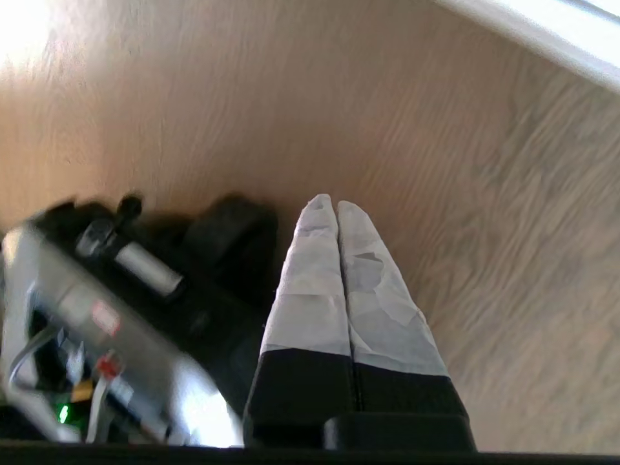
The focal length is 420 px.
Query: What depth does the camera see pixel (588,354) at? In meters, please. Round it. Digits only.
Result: 0.42
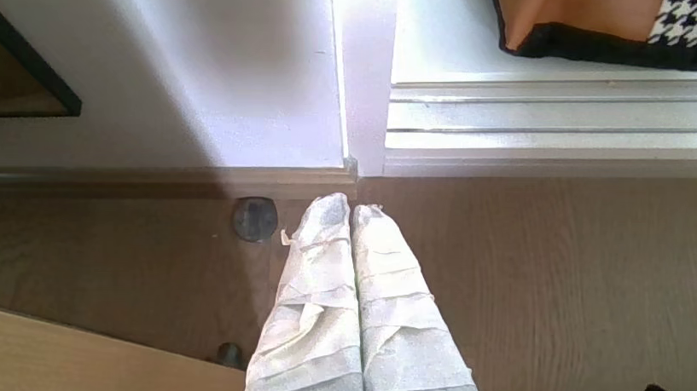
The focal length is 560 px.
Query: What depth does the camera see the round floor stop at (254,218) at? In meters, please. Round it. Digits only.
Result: 0.73
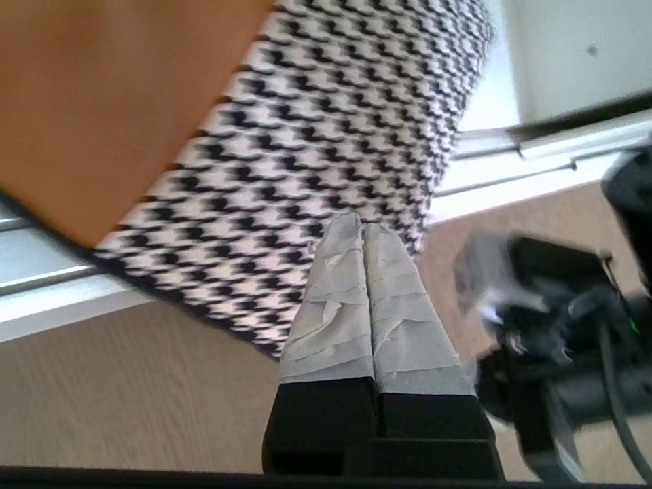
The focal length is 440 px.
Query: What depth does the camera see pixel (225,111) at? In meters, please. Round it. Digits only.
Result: 0.24
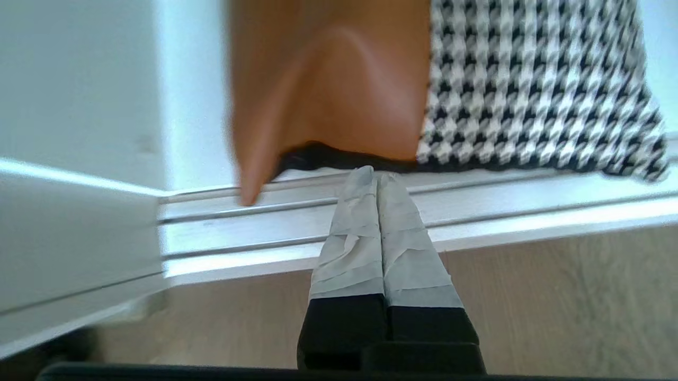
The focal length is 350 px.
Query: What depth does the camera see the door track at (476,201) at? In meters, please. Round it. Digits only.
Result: 0.39
